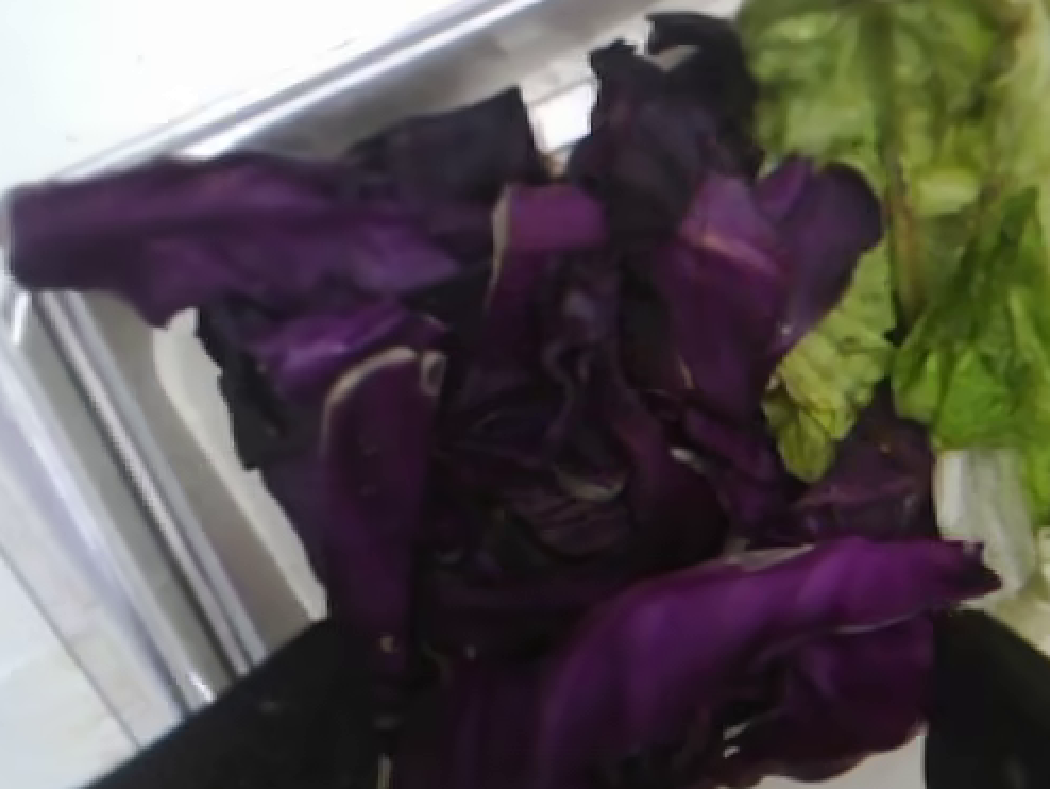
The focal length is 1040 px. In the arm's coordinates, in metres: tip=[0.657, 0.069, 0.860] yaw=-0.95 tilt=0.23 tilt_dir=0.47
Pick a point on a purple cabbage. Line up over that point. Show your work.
Purple cabbage: pixel (600, 477)
Where the gripper would land: (641, 594)
Gap right in the image ≈ -0.006 m
Gap up in the image ≈ 0.018 m
Image right, in the arm's axes = (cos(yaw), sin(yaw)) = (cos(-0.95), sin(-0.95)) = (0.582, -0.813)
Image up, in the arm's axes = (-sin(yaw), cos(yaw)) = (0.813, 0.582)
Move = gap right × image right + gap up × image up = -0.006 × (0.582, -0.813) + 0.018 × (0.813, 0.582) = (0.011, 0.015) m
Target = tip + move = (0.657, 0.069) + (0.011, 0.015) = (0.668, 0.084) m
Distance to move = √(0.011² + 0.015²) = 0.019 m
Lined up before moving (within 0.02 m)? 0.019 < 0.02, so yes
